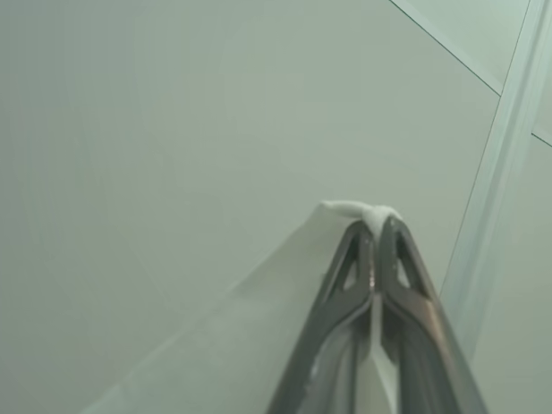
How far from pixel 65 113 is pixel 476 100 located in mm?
419

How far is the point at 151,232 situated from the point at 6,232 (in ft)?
0.334

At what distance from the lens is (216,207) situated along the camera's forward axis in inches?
16.06

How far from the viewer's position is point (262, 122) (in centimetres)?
42.7

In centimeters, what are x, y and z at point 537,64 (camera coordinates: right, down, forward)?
(33.5, -18.6, 51.3)

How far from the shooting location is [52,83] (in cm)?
39.3

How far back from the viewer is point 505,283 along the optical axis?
44.7cm

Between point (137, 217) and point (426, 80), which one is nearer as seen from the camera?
point (137, 217)

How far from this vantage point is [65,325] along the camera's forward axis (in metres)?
0.368

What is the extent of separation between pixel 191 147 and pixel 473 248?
1.005ft

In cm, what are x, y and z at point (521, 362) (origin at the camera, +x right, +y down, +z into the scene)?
(26.4, 17.0, 43.1)

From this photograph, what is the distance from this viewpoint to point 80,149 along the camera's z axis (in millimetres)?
393

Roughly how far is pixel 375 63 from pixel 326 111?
8.4cm

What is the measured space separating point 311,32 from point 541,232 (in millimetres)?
349

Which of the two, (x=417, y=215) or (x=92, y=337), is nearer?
(x=92, y=337)

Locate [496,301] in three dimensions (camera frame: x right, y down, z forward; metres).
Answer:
(0.239, 0.104, 0.440)

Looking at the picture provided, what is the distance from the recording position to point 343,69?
1.491 ft

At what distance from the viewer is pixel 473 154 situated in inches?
18.56

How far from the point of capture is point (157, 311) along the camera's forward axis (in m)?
0.387

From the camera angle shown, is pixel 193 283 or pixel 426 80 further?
pixel 426 80

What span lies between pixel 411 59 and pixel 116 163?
1.054 feet
